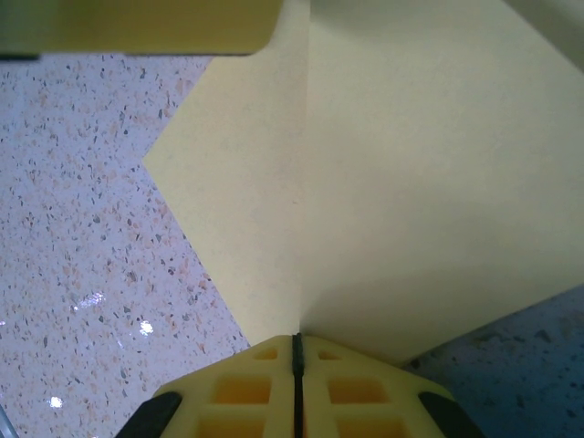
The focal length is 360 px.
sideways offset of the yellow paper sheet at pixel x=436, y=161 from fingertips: 2.9 cm to the right.
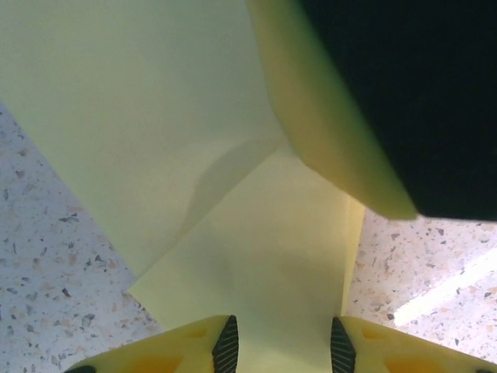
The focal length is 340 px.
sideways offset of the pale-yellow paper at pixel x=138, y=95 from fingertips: 4.7 cm to the left.
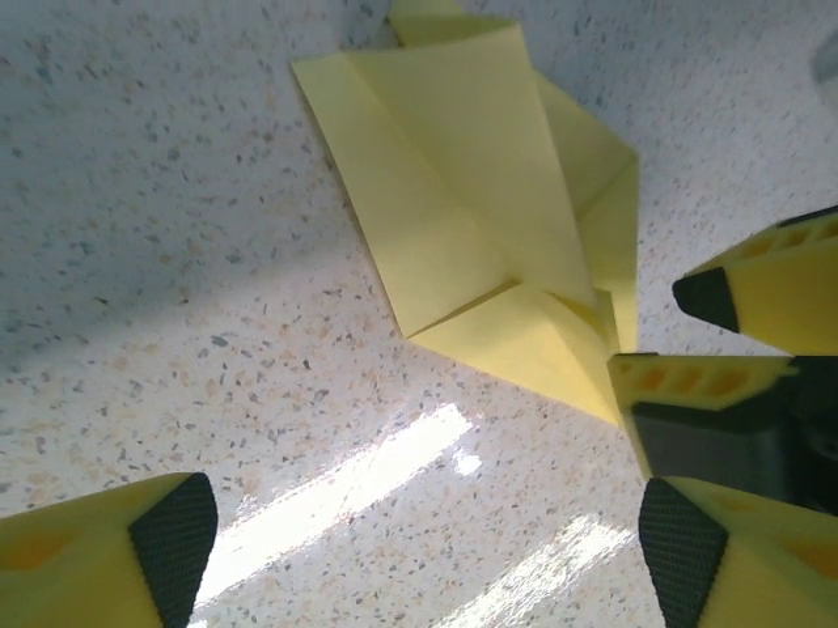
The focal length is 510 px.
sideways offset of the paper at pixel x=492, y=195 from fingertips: 2.3 cm to the right.
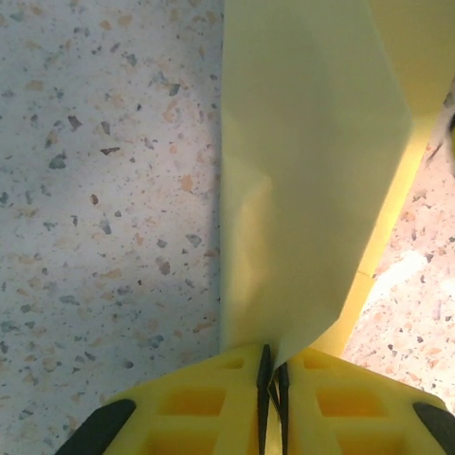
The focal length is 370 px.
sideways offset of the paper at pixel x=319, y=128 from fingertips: 1.1 cm to the right.
